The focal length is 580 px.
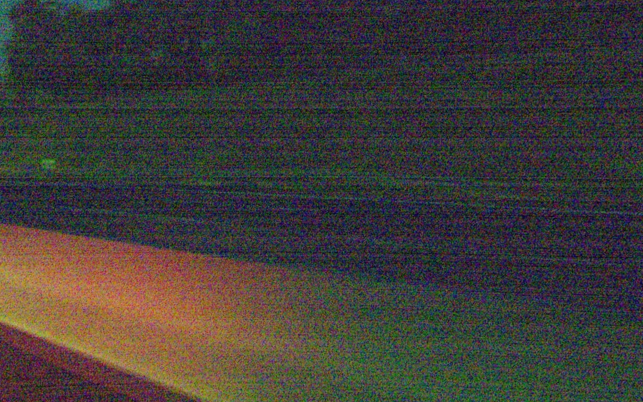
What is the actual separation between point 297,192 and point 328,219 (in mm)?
9912

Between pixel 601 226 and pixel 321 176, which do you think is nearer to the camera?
pixel 601 226

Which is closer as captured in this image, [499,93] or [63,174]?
[499,93]

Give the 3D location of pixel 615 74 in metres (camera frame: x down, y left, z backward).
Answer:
(-5.58, -13.06, -27.70)

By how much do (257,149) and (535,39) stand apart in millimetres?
25748

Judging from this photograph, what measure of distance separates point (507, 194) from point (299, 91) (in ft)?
69.3

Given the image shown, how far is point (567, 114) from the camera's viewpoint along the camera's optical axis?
25.7 meters

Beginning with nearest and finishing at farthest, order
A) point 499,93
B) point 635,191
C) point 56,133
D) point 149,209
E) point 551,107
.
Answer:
point 149,209 < point 635,191 < point 551,107 < point 499,93 < point 56,133

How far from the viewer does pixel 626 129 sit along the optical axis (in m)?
23.6

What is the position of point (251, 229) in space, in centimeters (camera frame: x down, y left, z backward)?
(57, 145, -1188)

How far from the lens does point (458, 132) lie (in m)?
27.3

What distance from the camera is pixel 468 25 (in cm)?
6044

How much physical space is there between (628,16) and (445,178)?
26177 mm

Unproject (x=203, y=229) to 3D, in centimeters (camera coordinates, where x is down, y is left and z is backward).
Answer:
(58, 248, -1204)

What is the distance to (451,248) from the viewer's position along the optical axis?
32.0 ft

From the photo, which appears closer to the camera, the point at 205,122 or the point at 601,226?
the point at 601,226

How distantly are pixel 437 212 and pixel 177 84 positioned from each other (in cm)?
4790

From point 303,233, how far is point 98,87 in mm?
69737

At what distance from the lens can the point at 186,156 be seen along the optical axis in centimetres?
3573

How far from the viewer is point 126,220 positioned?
13869mm

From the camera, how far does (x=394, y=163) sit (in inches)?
1061

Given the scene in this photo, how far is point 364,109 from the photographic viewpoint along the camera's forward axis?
104 ft

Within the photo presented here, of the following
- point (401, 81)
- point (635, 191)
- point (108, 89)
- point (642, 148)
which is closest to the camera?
point (635, 191)
